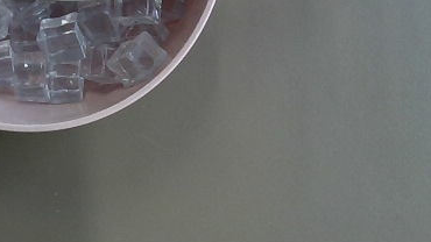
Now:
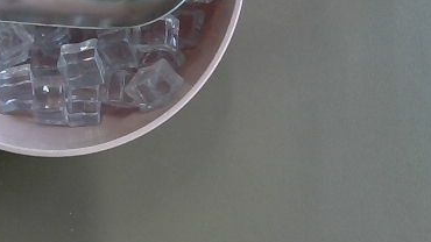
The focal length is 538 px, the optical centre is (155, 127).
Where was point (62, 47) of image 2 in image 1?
[42, 21]
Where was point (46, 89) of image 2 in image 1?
[26, 65]
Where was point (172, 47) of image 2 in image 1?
[155, 19]
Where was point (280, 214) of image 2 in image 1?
[269, 192]
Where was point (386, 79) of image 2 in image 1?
[375, 53]
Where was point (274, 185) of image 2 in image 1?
[263, 162]
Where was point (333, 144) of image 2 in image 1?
[323, 120]
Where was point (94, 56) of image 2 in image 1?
[75, 30]
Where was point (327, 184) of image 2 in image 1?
[317, 160]
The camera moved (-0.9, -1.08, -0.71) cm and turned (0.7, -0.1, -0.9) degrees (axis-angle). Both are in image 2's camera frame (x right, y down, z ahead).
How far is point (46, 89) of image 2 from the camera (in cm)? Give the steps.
In image 1: (26, 65)
Lens distortion: small
With the camera's turn undone = (26, 65) rotated by (-0.7, 0.1, 0.9) degrees = (28, 70)
Shift in y = 70 − 89 = -19 px
Pixels from centre = 70 − 127 = -57 px
Depth = (focal length × move down − pixels from centre × move ahead) / shift = (538 × (-1.08) − (-57) × (-0.71)) / (-19) = (-581.04 − 40.47) / (-19) = -621.51 / (-19) = 32.7 cm
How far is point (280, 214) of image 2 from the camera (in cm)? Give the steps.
In image 1: (269, 192)
Lens distortion: small
With the camera's turn undone = (269, 192) rotated by (-0.7, 0.1, 0.9) degrees = (269, 200)
Shift in y = 200 − 214 = -14 px
Pixels from centre = 200 − 127 = 73 px
Depth = (focal length × move down − pixels from centre × move ahead) / shift = (538 × (-1.08) − 73 × (-0.71)) / (-14) = (-581.04 − (-51.83)) / (-14) = -529.21 / (-14) = 37.8 cm
